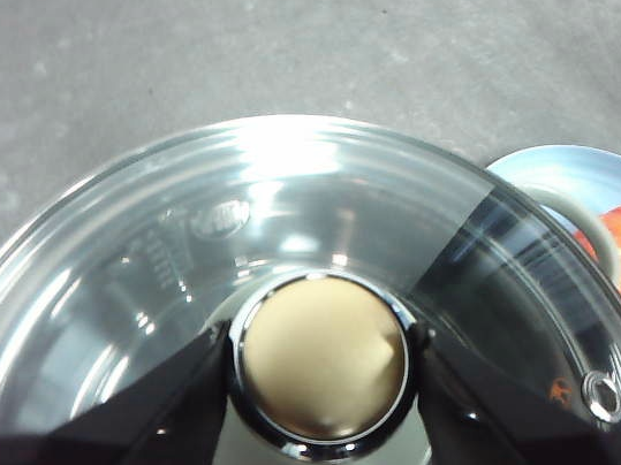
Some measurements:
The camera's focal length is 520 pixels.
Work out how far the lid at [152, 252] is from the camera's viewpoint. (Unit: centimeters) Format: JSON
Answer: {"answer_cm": 22.0}
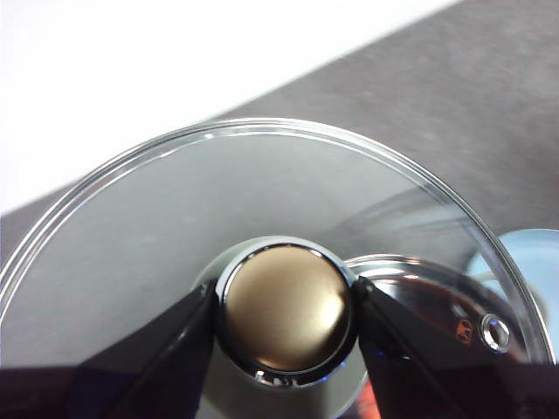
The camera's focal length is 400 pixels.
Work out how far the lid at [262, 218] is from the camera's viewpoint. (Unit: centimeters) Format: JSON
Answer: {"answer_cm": 54.9}
